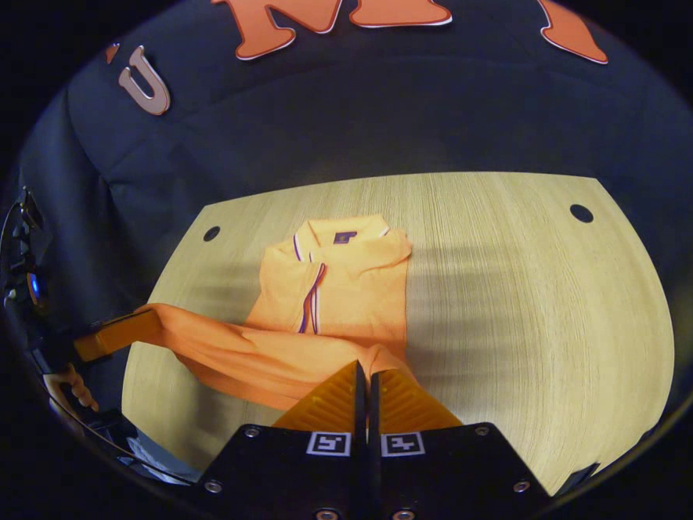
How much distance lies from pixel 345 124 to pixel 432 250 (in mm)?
305

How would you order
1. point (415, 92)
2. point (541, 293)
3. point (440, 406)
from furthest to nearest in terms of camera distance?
point (415, 92)
point (541, 293)
point (440, 406)

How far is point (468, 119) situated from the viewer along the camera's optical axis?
0.34m

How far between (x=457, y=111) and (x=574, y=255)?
338 millimetres

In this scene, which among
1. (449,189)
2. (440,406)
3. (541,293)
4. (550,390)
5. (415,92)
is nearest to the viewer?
(440,406)

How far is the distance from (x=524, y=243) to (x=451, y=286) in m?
0.16

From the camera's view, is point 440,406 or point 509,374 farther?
point 509,374

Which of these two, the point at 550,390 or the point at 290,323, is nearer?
the point at 550,390

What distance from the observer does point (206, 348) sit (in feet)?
0.59

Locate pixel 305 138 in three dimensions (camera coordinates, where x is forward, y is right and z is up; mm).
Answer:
(447, -86, 277)

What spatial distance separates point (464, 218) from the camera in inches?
15.51

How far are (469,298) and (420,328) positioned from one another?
3.08 inches

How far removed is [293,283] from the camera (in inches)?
15.01

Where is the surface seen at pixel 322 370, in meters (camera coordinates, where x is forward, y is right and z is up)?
(0.163, -0.018, -0.089)

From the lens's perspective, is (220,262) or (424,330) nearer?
(424,330)

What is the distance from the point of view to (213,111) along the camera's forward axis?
384mm

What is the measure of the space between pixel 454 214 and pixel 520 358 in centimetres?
28.9

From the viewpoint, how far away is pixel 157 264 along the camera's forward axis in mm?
723

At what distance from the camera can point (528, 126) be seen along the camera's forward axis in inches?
11.95

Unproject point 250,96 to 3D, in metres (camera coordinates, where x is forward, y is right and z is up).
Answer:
(0.353, -0.187, 0.347)

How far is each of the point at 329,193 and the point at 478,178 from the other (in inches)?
12.92

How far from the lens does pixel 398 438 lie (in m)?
0.06

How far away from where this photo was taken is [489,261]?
0.32 meters
